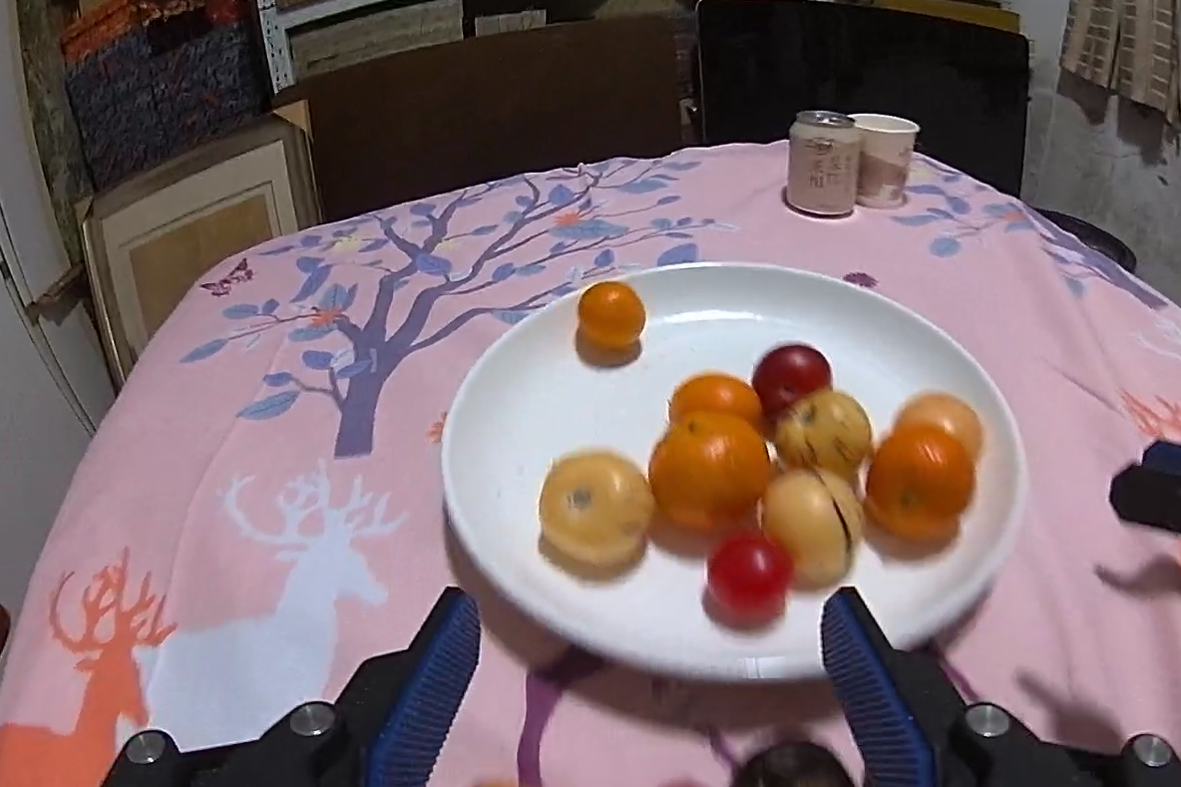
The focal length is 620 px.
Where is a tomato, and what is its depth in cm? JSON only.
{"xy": [787, 375], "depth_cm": 26.7}
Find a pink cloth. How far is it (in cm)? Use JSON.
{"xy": [249, 537], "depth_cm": 24.5}
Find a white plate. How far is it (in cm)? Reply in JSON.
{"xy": [533, 402], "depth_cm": 30.1}
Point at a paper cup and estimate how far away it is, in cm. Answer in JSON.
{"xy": [887, 136], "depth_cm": 48.0}
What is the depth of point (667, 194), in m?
0.551
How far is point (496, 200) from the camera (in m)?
0.566
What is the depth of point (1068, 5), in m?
1.037
